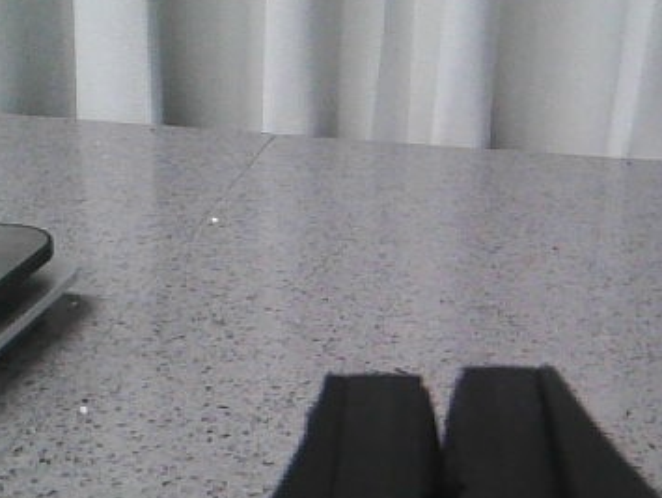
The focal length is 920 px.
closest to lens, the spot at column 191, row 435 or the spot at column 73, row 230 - The spot at column 191, row 435
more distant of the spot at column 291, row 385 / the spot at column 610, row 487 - The spot at column 291, row 385
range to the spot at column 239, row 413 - 34.3 centimetres
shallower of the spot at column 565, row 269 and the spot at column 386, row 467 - The spot at column 386, row 467
